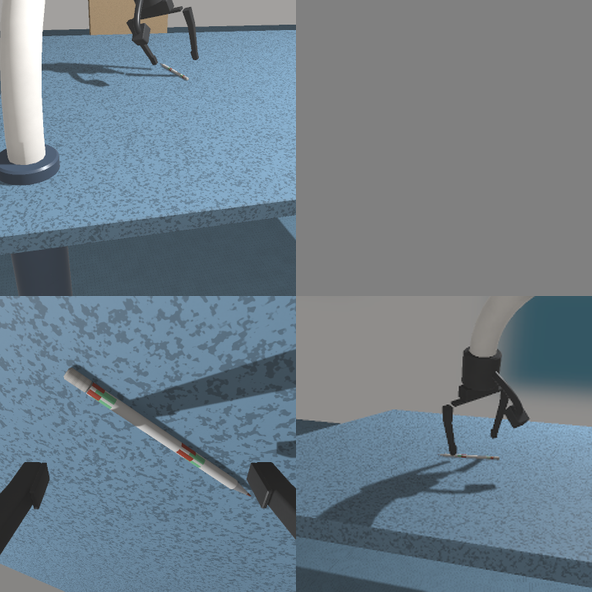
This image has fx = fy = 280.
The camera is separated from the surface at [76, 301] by 11.8 cm.
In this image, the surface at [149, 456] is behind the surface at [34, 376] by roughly 3.4 cm.
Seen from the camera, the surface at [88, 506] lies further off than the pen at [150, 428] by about 12.7 cm.
